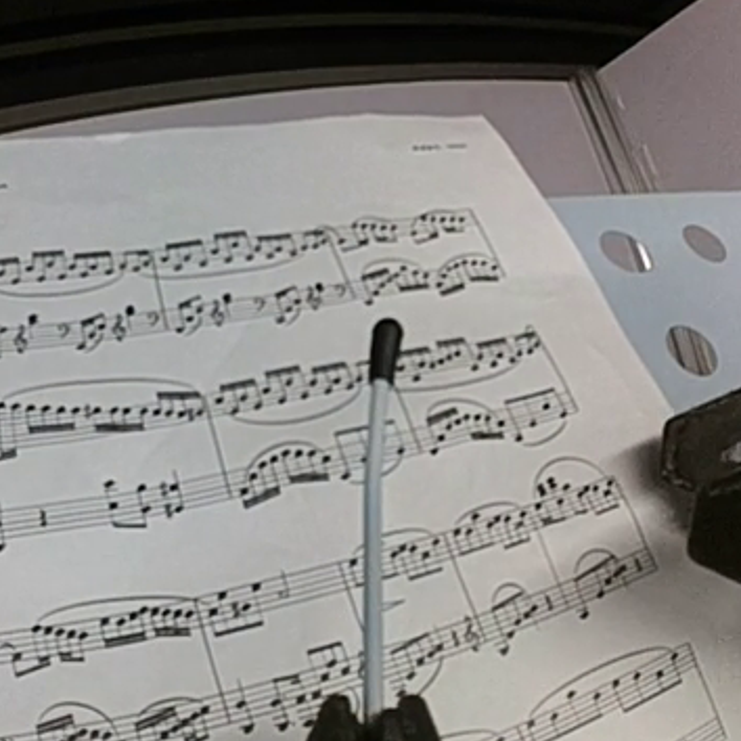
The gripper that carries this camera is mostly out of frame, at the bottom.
From the hand's current position, the page located at 160,467 is to the left.
Measured along the approach axis, the fingertips are short of the page located at 160,467 by 7 cm.
